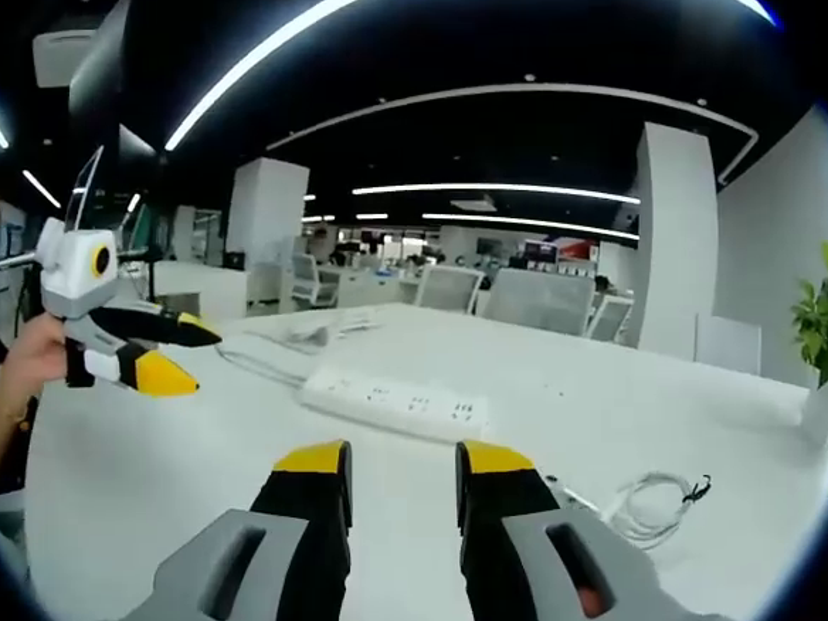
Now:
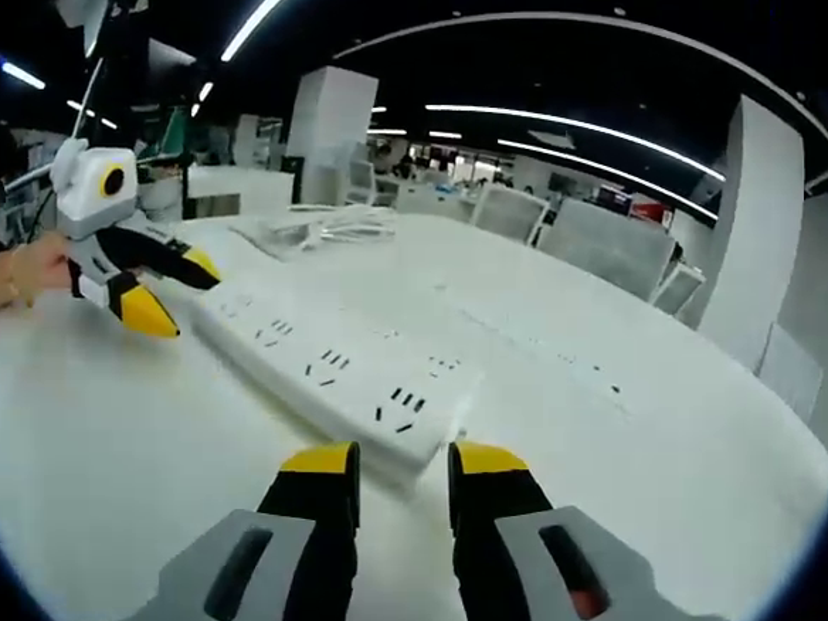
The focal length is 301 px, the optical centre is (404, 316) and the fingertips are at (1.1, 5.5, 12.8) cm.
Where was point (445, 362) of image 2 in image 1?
[462, 404]
